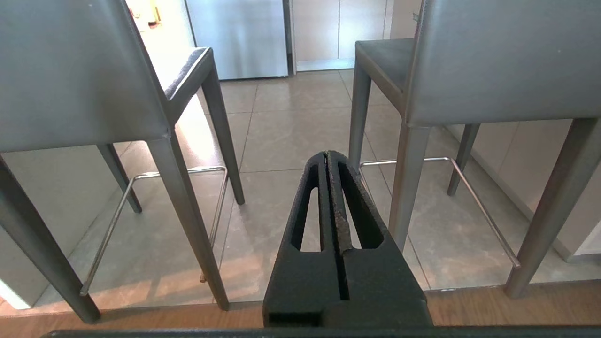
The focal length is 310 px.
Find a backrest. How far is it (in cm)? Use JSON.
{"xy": [82, 99], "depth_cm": 44.5}
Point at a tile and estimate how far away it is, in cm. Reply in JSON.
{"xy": [310, 90], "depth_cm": 195.6}
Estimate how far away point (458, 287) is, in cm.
82.5
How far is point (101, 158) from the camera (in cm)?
115.1
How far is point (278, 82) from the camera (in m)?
2.085
